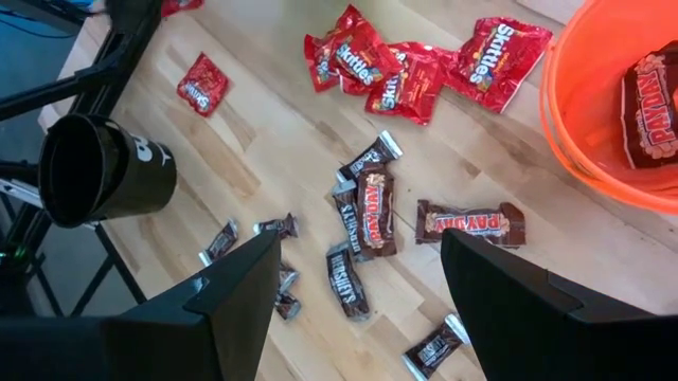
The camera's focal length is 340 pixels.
When the dark brown-red candy bar @ (493, 223) and the bright red squarish packet @ (493, 64) are compared by distance to the fingertips, the closer is the dark brown-red candy bar.
The vertical component of the orange round plastic bucket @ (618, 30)'s offset from the gripper axis, in the wrist image, is eight centimetres up.
The lateral move that lines the hand up with the orange round plastic bucket is eighteen centimetres to the right.
